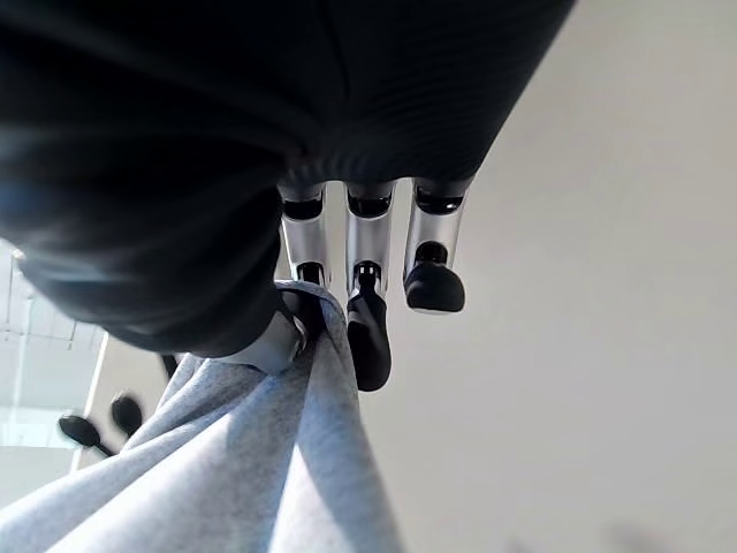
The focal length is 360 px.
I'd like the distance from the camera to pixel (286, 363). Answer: approx. 10.9 cm
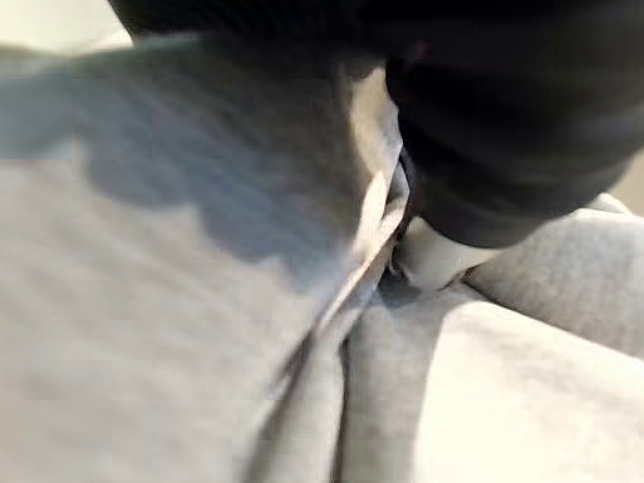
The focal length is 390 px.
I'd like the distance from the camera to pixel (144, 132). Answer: approx. 5.4 cm
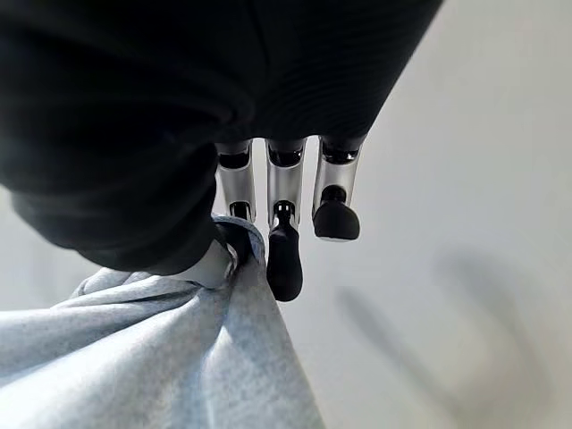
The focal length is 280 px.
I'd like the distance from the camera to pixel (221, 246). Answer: approx. 10.7 cm
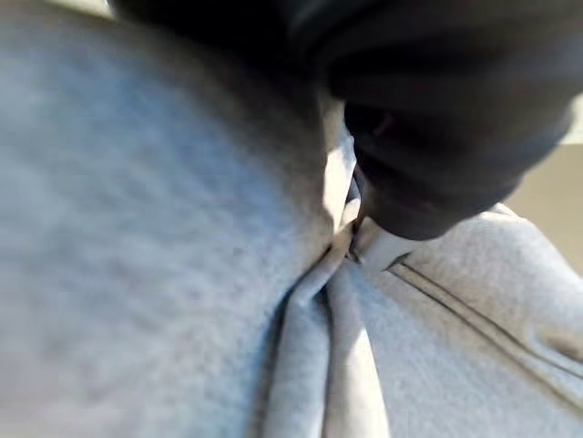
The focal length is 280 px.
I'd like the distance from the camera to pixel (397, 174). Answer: approx. 7.1 cm
